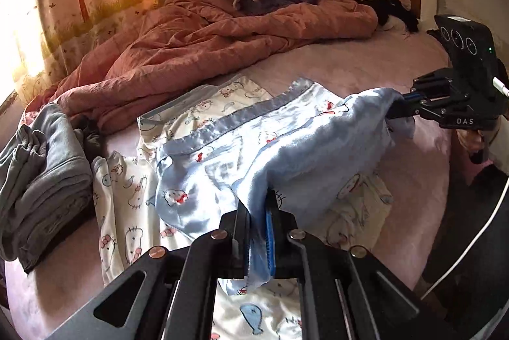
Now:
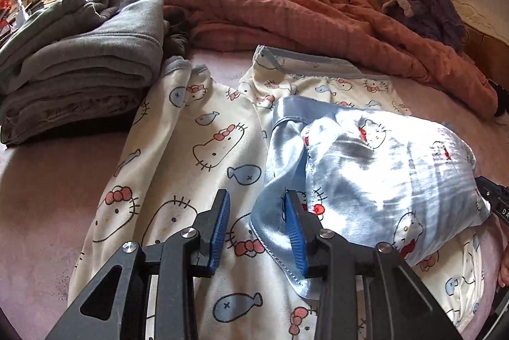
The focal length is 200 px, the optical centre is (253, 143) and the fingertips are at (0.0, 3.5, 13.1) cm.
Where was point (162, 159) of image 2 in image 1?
[115, 214]
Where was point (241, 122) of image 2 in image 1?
[144, 174]
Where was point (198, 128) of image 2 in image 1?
[126, 190]
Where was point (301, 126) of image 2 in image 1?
[167, 161]
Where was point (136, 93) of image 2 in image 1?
[87, 190]
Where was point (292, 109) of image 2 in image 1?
[162, 153]
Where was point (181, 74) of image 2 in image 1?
[102, 168]
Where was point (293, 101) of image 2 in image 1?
[163, 148]
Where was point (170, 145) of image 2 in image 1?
[115, 206]
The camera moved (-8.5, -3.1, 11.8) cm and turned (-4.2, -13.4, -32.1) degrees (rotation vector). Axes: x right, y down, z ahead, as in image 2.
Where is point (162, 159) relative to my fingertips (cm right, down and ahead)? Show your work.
In image 1: (115, 214)
Lens distortion: too large to triangulate
Depth ≈ 13.9 cm
Right of the camera ≈ -6.9 cm
Down from the camera ≈ 1.2 cm
Offset = (right, down, depth) − fingertips = (-6.9, 1.2, 13.9) − (0.0, 3.5, 13.1) = (-6.9, -2.3, 0.8) cm
Would the fingertips close on that exact spot? no
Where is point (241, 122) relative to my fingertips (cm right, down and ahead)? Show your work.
In image 1: (144, 174)
Lens distortion: too large to triangulate
Depth ≈ 18.2 cm
Right of the camera = (x − centre x) × depth ÷ focal length = (241 − 253) × 18.2 ÷ 200 = -1.1 cm
Down from the camera = (y − centre y) × depth ÷ focal length = (122 − 143) × 18.2 ÷ 200 = -1.9 cm
Offset = (right, down, depth) − fingertips = (-1.1, -1.9, 18.2) − (0.0, 3.5, 13.1) = (-1.1, -5.4, 5.1) cm
Would the fingertips close on that exact spot? no
